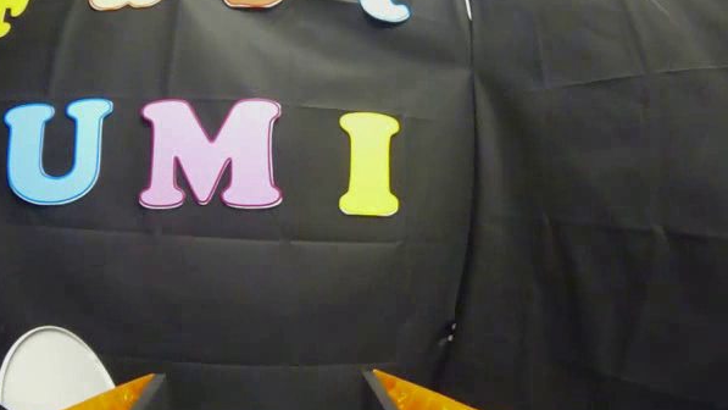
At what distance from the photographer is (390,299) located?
1.104m

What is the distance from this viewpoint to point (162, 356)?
895mm

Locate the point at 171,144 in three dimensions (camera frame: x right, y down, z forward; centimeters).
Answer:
(-47.9, -17.8, 89.4)

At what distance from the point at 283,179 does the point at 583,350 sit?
0.970 m

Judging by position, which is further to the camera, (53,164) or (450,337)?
(450,337)

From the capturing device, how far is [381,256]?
1.090 metres

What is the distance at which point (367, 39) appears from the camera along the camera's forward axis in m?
1.070

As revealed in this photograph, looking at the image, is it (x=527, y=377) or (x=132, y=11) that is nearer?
(x=132, y=11)

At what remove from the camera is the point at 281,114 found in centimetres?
98.8

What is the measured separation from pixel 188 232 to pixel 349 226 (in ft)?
1.388

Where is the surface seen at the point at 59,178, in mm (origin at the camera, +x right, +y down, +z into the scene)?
(-776, -79, 789)

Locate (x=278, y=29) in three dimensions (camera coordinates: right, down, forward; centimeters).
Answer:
(-21.4, -56.3, 98.1)

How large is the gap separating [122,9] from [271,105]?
0.565m

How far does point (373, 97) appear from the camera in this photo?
3.528ft

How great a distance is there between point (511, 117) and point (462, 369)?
0.906 meters

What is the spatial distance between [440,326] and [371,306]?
10.30 inches

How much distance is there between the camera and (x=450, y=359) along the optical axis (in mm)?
1201

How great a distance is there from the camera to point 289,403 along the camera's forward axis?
1016mm

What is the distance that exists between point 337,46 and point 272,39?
18.5 centimetres

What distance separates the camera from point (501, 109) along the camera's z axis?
1.141 m

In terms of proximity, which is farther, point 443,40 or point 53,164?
point 443,40
